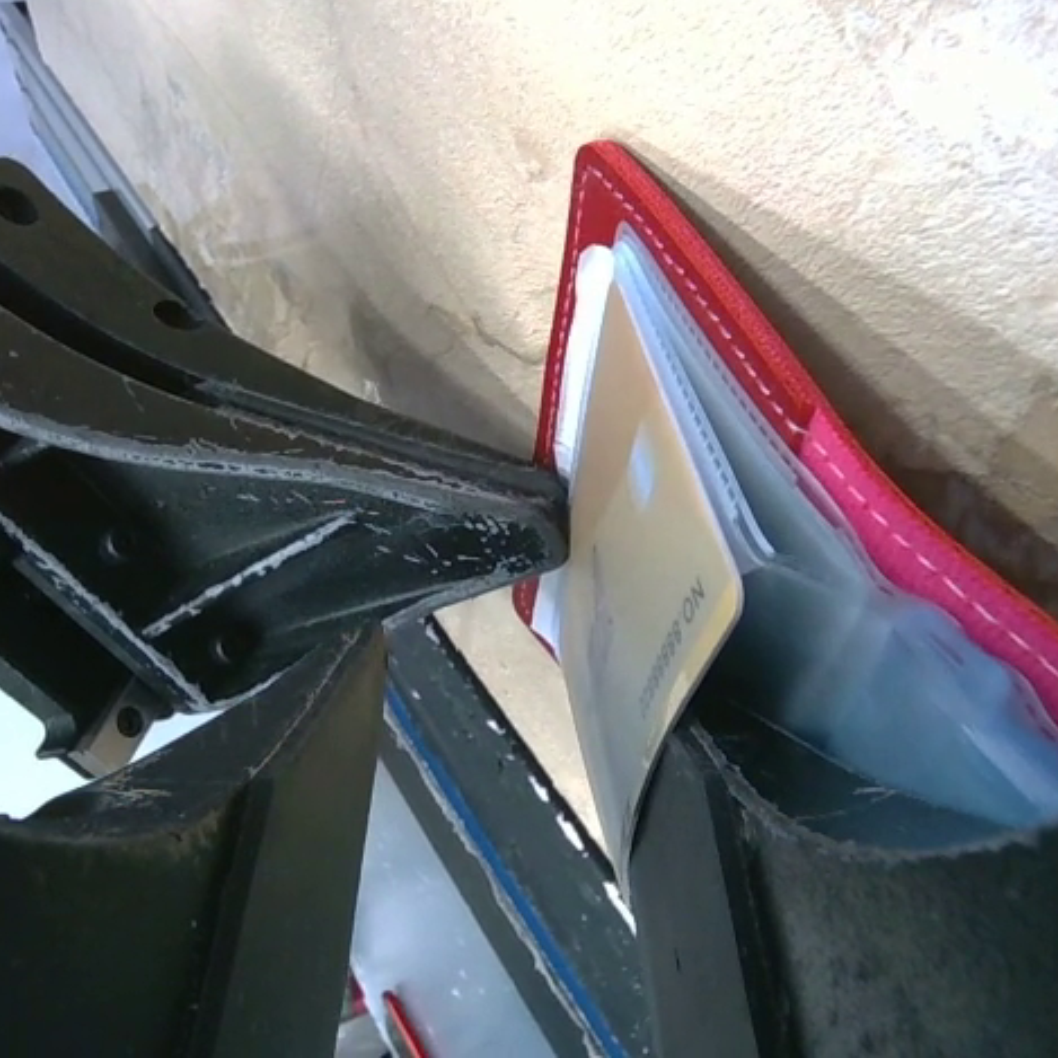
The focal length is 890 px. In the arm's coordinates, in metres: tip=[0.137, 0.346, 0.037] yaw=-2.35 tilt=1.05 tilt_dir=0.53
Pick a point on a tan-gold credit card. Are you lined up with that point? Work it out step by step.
Tan-gold credit card: pixel (650, 601)
Going straight down, the gripper lands at: (559, 607)
Error right in the image ≈ 0.031 m
Error up in the image ≈ 0.030 m
Image right, in the arm's axes = (cos(yaw), sin(yaw)) = (cos(-2.35), sin(-2.35)) = (-0.703, -0.711)
Image up, in the arm's axes = (-sin(yaw), cos(yaw)) = (0.711, -0.703)
Move = error right × image right + error up × image up = 0.031 × (-0.703, -0.711) + 0.030 × (0.711, -0.703) = (0.000, -0.043) m
Target = tip + move = (0.137, 0.346) + (0.000, -0.043) = (0.137, 0.303) m
Distance to move = √(0.000² + (-0.043)²) = 0.043 m
Lined up (within 0.02 m)? 0.043 ≥ 0.02, so no
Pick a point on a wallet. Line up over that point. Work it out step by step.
Wallet: pixel (946, 605)
Going straight down, the gripper lands at: (559, 607)
Error right in the image ≈ 0.061 m
Error up in the image ≈ 0.048 m
Image right, in the arm's axes = (cos(yaw), sin(yaw)) = (cos(-2.35), sin(-2.35)) = (-0.703, -0.711)
Image up, in the arm's axes = (-sin(yaw), cos(yaw)) = (0.711, -0.703)
Move = error right × image right + error up × image up = 0.061 × (-0.703, -0.711) + 0.048 × (0.711, -0.703) = (-0.009, -0.077) m
Target = tip + move = (0.137, 0.346) + (-0.009, -0.077) = (0.128, 0.269) m
Distance to move = √((-0.009)² + (-0.077)²) = 0.078 m
Lined up already (within 0.02 m)? 0.078 ≥ 0.02, so no
